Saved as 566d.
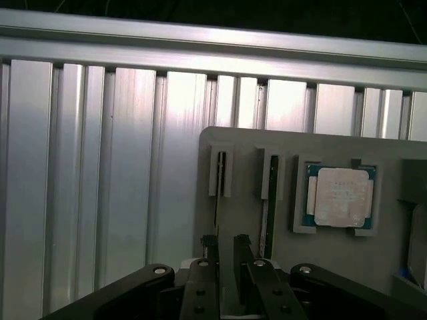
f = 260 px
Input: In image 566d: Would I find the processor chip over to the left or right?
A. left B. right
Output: B
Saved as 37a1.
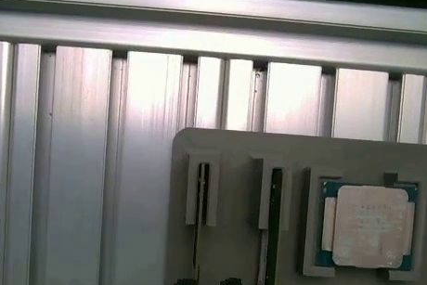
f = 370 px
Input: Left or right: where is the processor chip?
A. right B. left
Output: A
